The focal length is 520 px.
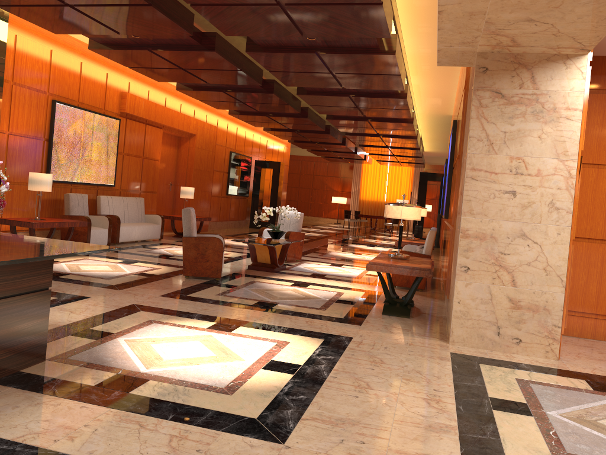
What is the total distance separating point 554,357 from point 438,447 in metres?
2.48

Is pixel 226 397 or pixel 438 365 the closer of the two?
pixel 226 397

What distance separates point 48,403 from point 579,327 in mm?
5221

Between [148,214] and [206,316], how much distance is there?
8.11 m

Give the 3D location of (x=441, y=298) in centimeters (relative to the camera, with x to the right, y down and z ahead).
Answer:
(196, 131, 743)

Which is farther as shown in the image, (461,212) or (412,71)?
(412,71)

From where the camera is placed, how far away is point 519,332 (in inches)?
188

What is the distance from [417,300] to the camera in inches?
282

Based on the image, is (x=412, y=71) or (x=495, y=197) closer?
(x=495, y=197)

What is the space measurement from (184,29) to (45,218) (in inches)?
163

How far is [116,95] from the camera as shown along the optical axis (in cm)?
1107

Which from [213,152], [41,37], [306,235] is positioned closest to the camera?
[41,37]

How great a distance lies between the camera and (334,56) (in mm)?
7432

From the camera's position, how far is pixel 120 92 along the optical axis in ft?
36.7

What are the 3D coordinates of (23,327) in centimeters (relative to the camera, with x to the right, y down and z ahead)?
(-176, 76, 329)

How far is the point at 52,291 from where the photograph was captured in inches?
223

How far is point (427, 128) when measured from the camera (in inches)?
747

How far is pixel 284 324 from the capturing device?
5.12 meters

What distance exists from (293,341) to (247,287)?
2.49 meters

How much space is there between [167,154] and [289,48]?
24.6ft

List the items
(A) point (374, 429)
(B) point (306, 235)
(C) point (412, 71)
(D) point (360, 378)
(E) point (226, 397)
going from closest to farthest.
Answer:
1. (A) point (374, 429)
2. (E) point (226, 397)
3. (D) point (360, 378)
4. (C) point (412, 71)
5. (B) point (306, 235)

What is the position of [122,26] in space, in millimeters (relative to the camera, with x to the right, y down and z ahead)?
(-2378, -2367, 6921)

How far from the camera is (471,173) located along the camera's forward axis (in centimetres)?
488
